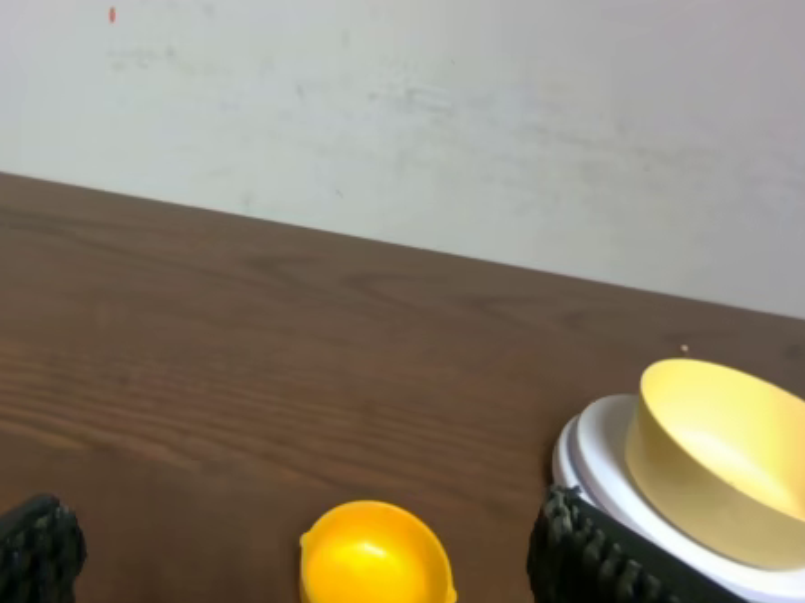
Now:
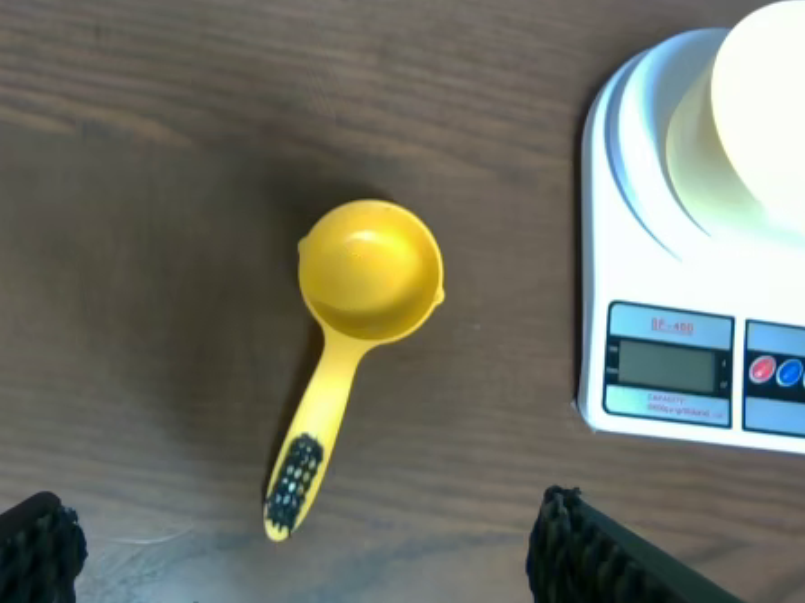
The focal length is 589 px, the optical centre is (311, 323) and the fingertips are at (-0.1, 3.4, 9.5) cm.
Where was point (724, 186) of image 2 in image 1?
[689, 480]
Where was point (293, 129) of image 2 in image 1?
[289, 459]
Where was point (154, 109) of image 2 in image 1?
[163, 436]
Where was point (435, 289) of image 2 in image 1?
[446, 590]
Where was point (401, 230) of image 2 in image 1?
[403, 532]
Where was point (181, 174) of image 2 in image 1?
[184, 489]
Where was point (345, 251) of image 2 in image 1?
[347, 565]
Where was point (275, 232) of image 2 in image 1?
[272, 542]
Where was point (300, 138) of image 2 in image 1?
[296, 466]
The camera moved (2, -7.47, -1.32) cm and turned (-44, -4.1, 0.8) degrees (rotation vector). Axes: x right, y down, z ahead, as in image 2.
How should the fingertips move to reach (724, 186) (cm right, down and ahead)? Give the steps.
Match in image 1: (689, 480)
Lens distortion: small
Corrected for the turn = (689, 480) rotated by (44, 4.1, -0.8) degrees = (799, -17)
Parallax in y = -17 - 186 = -203 px
Pixels from centre = -17 - 323 = -340 px
Depth = (focal length * move down - pixels from centre * move ahead) / parallax = (589 * (-7.47) - (-340) * (-1.32)) / (-203) = (-4399.83 - 448.8) / (-203) = -4848.63 / (-203) = 23.9 cm
Right of the camera: about 17.0 cm
Down from the camera: about -5.6 cm
From the fingertips = (right, down, depth) - fingertips = (17.0, -5.6, 23.9) - (-0.1, 3.4, 9.5) = (17.1, -9.0, 14.4) cm
Between the fingers? no
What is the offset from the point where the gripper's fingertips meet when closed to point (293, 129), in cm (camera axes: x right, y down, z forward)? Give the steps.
Match in image 1: (289, 459)
Lens distortion: small
Corrected for the turn = (289, 459) rotated by (44, 4.1, -0.8) degrees = (332, -31)
Parallax in y = -31 - 129 = -160 px
Pixels from centre = -31 - 323 = -354 px
Depth = (focal length * move down - pixels from centre * move ahead) / parallax = (589 * (-7.47) - (-354) * (-1.32)) / (-160) = (-4399.83 - 467.28) / (-160) = -4867.11 / (-160) = 30.4 cm
Right of the camera = (x - centre x) * depth / focal length = (293 - 311) * 30.4 / 589 = -0.9 cm
Down from the camera = (y - centre y) * depth / focal length = (129 - 323) * 30.4 / 589 = -10.0 cm
From the fingertips = (right, down, depth) - fingertips = (-0.9, -10.0, 30.4) - (-0.1, 3.4, 9.5) = (-0.8, -13.4, 20.9) cm
Between the fingers? no
